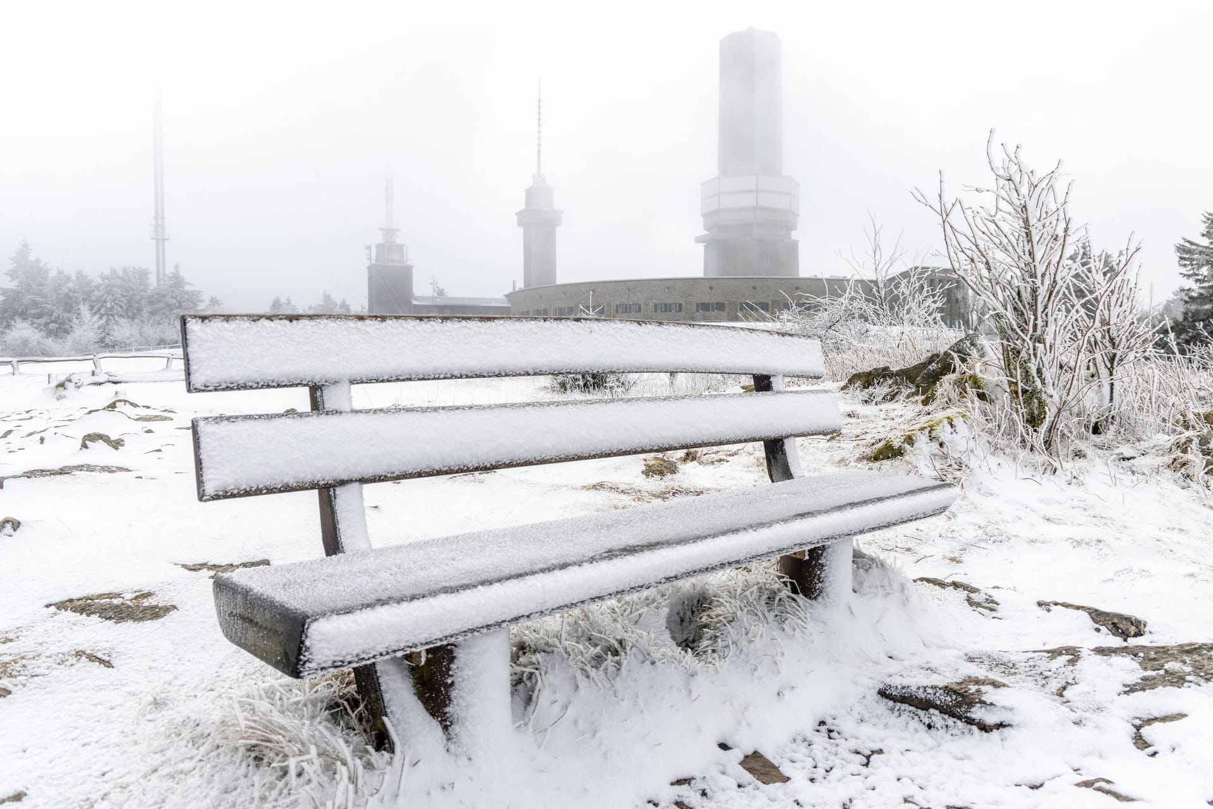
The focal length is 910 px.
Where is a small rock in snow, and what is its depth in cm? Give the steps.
Position in the image: (949, 699)
Endpoints: (877, 691), (1007, 724)
Apparent size = sqrt((1007 - 877)^2 + (724 - 691)^2) = 134 px
Physical size ≈ 34.6 cm
Distance from the camera = focal length * physical size / apparent size = 910 * 34.6 / 134 = 235.0 cm
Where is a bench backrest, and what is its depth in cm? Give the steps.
Position in the image: (473, 427)
Endpoints: (192, 389), (822, 393)
Apparent size = sqrt((822 - 192)^2 + (393 - 389)^2) = 630 px
Physical size ≈ 147.8 cm
Distance from the camera = focal length * physical size / apparent size = 910 * 147.8 / 630 = 213.5 cm
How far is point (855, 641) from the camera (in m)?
2.66
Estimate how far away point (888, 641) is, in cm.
272.0
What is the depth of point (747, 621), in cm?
253.2
